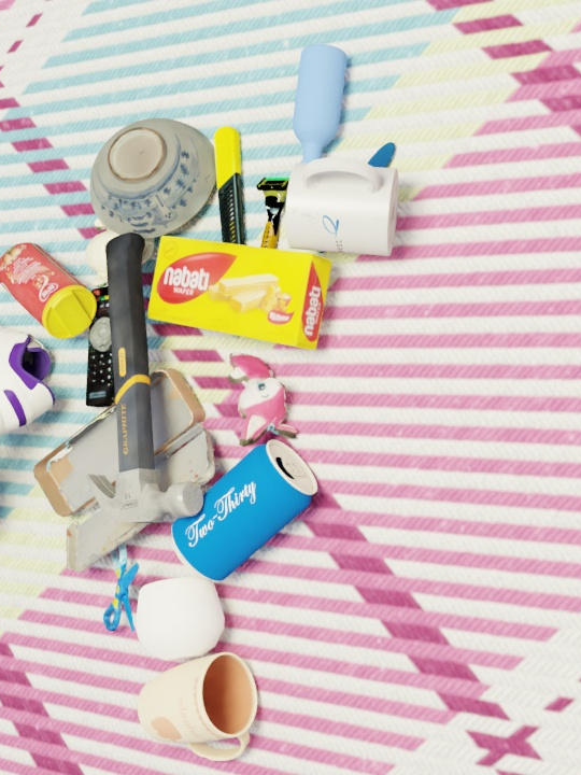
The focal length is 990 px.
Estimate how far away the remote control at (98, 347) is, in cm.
113.5
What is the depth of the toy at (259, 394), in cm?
100.3
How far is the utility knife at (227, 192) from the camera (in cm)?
106.6
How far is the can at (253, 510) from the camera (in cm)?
99.5
